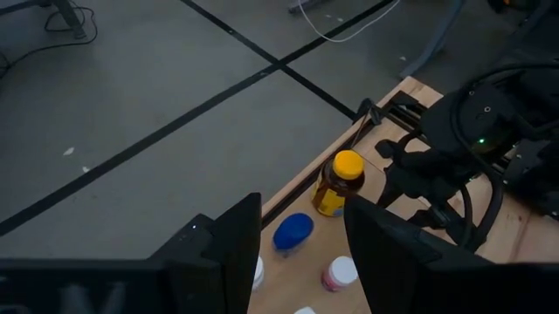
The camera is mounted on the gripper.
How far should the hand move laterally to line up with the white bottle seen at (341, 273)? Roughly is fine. 7 cm to the right, approximately.
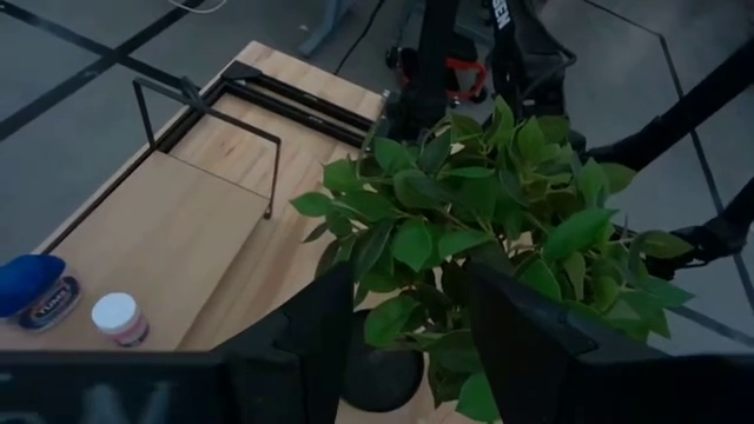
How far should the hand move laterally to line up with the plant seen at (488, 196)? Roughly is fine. 6 cm to the right, approximately.
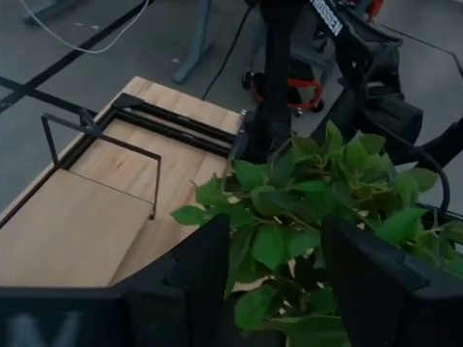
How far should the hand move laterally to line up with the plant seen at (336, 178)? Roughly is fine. 6 cm to the right, approximately.
